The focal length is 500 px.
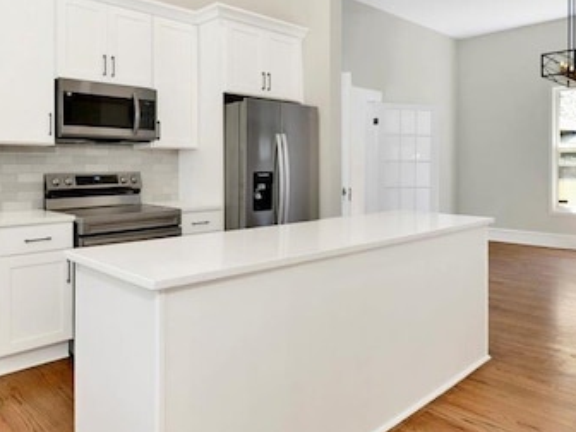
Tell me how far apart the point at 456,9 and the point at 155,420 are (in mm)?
6534

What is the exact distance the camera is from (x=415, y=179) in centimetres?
712

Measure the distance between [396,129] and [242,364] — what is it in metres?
5.56

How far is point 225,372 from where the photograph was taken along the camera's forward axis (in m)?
1.68

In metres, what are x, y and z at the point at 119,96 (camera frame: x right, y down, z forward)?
(-1.22, -0.86, 3.48)

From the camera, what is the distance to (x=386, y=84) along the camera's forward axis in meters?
6.62

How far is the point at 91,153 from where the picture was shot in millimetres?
3693

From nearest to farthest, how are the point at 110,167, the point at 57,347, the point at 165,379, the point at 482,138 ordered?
the point at 165,379
the point at 57,347
the point at 110,167
the point at 482,138

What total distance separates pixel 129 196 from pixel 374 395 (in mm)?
2473

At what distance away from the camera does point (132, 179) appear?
12.9 feet

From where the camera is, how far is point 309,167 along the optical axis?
434 centimetres

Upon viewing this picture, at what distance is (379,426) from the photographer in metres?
2.36

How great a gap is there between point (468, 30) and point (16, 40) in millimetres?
6601

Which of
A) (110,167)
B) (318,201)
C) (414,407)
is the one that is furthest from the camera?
(318,201)

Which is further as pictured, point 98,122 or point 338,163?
point 338,163

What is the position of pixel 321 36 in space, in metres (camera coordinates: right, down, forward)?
(0.29, -1.59, 4.35)

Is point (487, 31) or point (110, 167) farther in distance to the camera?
point (487, 31)

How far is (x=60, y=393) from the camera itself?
2.71 meters

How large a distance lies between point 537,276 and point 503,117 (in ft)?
10.1

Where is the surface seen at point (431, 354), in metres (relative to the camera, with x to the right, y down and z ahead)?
(0.73, 0.70, 2.71)

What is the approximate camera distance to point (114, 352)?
66.6 inches

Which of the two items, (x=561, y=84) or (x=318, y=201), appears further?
(x=561, y=84)

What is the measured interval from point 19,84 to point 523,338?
3804mm
